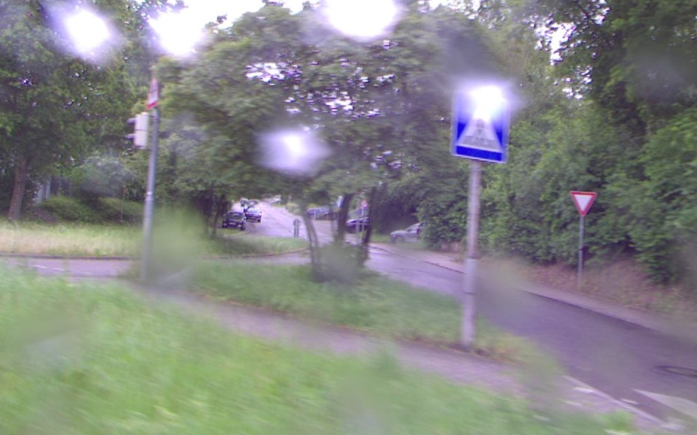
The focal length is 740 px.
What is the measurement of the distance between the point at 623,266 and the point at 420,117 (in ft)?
38.4

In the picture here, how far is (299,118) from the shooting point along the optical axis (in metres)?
12.2

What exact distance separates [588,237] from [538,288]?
2212 millimetres

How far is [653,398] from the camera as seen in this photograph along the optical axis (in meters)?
7.90

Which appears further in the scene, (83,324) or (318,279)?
(318,279)

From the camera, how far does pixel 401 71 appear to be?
36.1ft

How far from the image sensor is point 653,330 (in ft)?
51.2

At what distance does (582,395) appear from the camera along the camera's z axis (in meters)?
7.52

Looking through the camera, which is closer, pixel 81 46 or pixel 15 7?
pixel 15 7

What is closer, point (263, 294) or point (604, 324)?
point (263, 294)

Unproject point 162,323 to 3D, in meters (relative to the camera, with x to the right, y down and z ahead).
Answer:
(-1.55, 0.86, 6.41)

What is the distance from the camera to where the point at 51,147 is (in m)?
35.0

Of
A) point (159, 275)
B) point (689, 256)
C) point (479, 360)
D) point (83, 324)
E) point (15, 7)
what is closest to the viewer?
point (83, 324)

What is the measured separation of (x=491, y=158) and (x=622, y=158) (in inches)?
564

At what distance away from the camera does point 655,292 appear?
18.9 m

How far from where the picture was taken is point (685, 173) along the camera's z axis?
760 inches

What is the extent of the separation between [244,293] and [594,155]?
16.3m

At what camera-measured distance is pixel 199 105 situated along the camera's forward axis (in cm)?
1259

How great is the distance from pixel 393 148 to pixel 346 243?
2799 mm

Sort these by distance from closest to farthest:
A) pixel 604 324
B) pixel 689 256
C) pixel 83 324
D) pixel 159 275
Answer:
pixel 83 324 < pixel 159 275 < pixel 604 324 < pixel 689 256

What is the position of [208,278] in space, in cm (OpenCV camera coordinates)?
(-240, 104, 1325)

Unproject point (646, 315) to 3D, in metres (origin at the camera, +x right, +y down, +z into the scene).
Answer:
(7.36, 2.33, 17.63)

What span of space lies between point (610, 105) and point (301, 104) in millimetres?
17625
